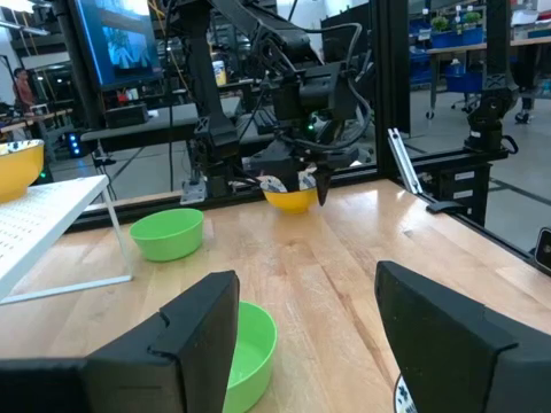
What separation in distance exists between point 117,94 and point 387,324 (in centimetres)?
121.7

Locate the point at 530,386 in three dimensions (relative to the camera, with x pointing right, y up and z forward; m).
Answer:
(0.035, -0.025, 0.051)

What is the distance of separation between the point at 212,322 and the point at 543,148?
376.7 centimetres

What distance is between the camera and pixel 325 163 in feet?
1.883

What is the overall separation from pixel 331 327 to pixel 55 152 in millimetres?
4557

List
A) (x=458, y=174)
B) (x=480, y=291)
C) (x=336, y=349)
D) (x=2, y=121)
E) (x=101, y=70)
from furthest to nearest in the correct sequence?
(x=2, y=121)
(x=101, y=70)
(x=458, y=174)
(x=480, y=291)
(x=336, y=349)

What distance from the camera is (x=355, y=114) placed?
0.570 meters

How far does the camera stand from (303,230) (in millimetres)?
622

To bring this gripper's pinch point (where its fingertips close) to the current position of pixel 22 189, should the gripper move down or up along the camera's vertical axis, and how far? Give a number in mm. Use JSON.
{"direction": "up", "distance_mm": 40}

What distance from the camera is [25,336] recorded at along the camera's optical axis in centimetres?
43.5

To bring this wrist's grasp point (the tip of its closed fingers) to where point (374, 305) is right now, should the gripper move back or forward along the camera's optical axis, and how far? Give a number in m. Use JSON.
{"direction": "forward", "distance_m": 0.303}

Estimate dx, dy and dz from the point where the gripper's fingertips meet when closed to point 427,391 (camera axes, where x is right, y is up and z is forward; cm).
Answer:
(2.4, -2.0, -3.1)

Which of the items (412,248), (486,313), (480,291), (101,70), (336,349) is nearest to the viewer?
(486,313)

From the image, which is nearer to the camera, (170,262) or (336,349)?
(336,349)

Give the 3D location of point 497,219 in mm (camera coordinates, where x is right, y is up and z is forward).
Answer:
(1211, -72, 2030)

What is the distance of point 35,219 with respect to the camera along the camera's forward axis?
34.7 cm

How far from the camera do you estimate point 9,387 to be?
35mm

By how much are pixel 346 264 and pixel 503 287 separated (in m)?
0.182

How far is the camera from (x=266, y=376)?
303 mm

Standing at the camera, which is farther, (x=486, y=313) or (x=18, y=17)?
(x=18, y=17)

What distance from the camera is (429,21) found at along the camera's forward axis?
3897mm

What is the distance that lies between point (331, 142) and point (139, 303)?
35.1cm

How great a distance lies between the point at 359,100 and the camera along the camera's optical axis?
0.557 metres

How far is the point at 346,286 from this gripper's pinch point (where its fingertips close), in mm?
360

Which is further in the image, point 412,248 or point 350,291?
point 412,248

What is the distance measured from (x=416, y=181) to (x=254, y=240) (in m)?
0.338

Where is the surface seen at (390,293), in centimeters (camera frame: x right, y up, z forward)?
(2.9, -2.2, 9.5)
